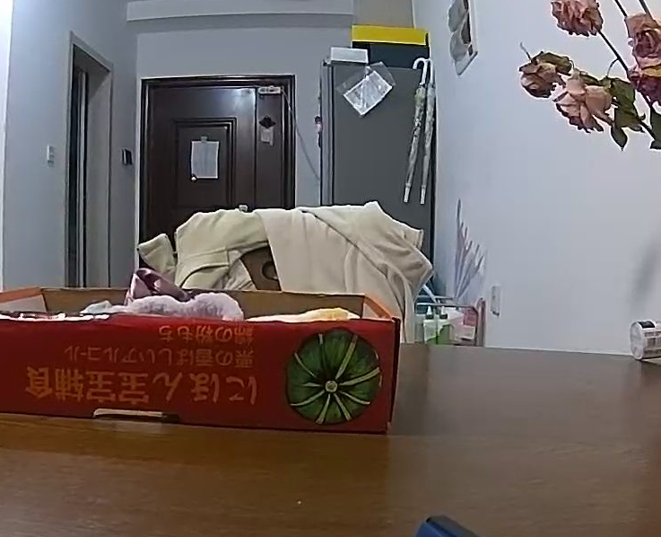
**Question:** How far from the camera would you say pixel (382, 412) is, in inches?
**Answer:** 16.3 in

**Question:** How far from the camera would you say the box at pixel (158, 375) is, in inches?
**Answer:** 15.9 in

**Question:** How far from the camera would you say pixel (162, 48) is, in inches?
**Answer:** 195.1 in

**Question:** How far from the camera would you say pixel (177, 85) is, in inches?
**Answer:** 196.3 in

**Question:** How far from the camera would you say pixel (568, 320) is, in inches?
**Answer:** 56.5 in

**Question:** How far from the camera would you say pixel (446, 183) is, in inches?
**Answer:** 117.9 in

